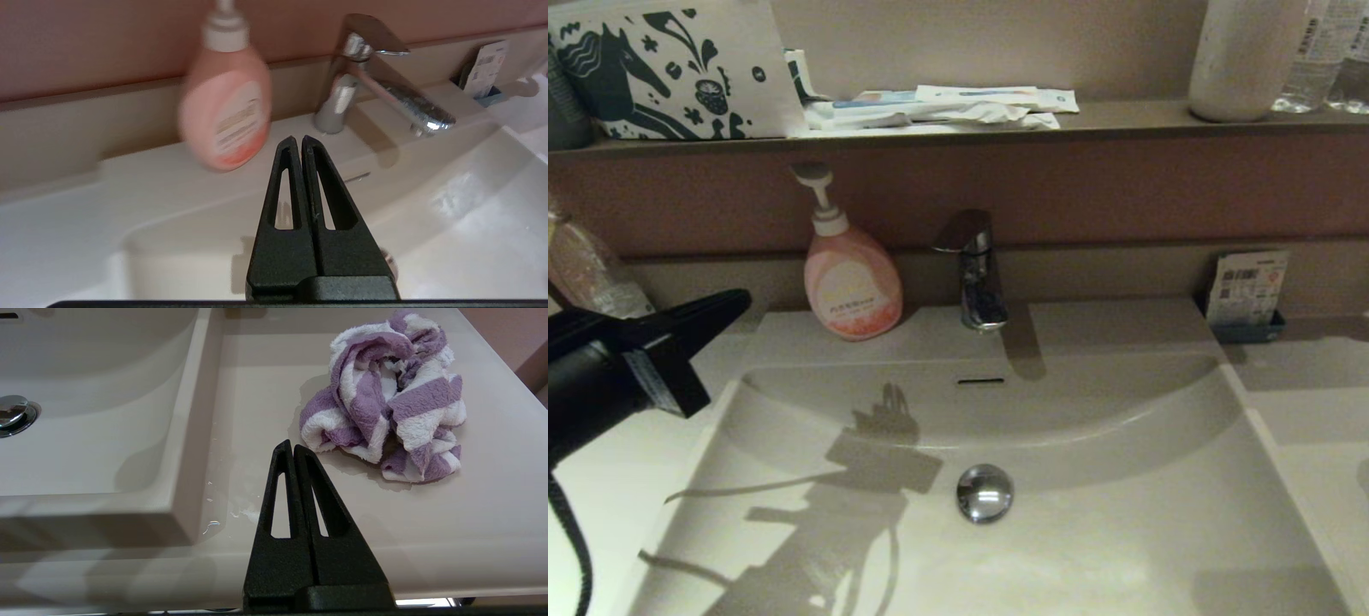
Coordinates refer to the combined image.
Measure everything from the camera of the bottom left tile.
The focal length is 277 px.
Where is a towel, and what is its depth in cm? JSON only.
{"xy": [386, 406], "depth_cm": 23.0}
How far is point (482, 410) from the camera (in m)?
0.289
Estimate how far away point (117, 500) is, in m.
0.176
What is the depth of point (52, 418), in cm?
37.6
